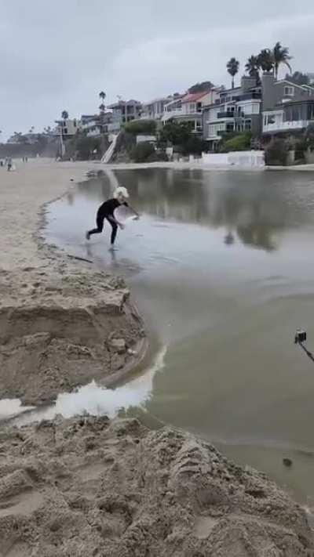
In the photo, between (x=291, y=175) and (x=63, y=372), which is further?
(x=291, y=175)

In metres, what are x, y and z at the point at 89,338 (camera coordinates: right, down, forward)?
(-0.87, 0.76, 6.28)

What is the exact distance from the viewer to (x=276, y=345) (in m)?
6.56

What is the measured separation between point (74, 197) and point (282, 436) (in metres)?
24.9

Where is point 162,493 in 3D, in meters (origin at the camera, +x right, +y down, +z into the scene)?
(0.04, 1.39, 3.17)

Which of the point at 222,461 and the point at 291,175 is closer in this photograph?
the point at 222,461

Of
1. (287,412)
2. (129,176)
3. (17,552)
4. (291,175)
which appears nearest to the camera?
(17,552)

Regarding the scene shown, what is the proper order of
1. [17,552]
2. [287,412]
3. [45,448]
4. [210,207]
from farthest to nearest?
[210,207], [287,412], [45,448], [17,552]

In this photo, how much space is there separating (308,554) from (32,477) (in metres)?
1.86

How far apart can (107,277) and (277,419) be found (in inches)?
192

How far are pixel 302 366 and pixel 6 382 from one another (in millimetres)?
3489

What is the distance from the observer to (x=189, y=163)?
70625 mm

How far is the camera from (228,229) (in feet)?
50.1

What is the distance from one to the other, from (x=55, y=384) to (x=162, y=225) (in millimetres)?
11483

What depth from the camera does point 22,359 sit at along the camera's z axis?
229 inches

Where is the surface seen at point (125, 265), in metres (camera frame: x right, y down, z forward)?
(-0.70, -0.30, 11.08)

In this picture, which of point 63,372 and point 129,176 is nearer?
point 63,372

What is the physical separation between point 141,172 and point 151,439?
52.0 m

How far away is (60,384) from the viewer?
221 inches

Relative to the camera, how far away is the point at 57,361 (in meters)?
5.85

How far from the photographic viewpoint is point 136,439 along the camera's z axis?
407 centimetres

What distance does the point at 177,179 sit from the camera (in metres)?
39.4

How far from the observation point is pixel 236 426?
486cm
